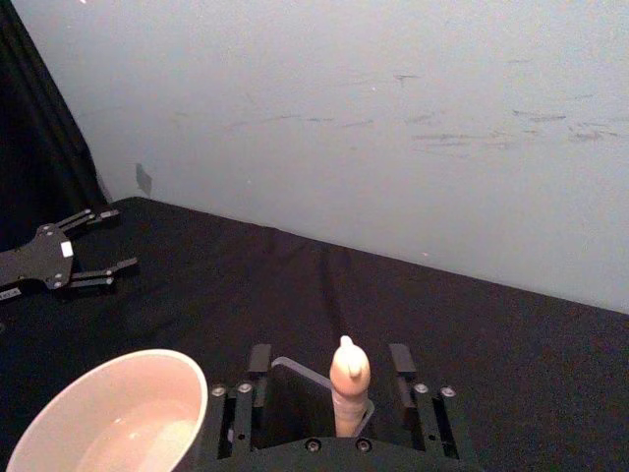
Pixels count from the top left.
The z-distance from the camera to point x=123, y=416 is 319 mm.
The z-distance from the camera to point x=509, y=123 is 341 mm.
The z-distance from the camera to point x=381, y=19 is 361 mm.
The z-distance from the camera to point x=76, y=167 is 895 mm.
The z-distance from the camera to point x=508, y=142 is 349 mm.
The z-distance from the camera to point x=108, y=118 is 772 mm.
